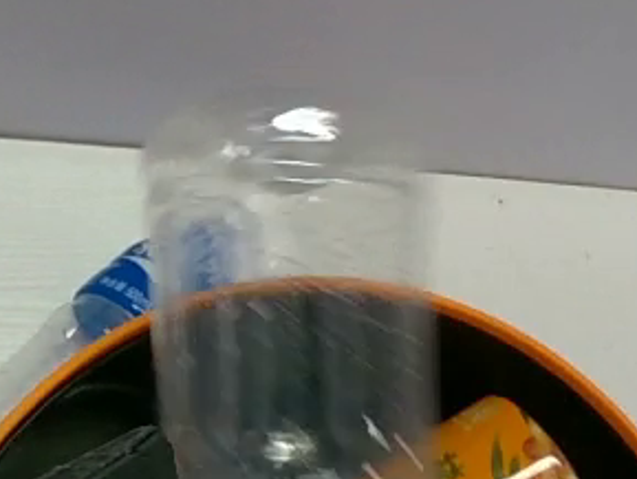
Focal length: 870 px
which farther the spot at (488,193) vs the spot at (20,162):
The spot at (488,193)
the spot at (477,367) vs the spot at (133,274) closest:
The spot at (477,367)
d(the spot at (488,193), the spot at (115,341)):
48.1 centimetres
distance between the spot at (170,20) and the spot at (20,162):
12.8 centimetres
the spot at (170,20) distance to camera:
49.7 centimetres
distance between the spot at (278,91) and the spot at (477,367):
32.5 centimetres
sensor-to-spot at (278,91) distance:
55.4 centimetres
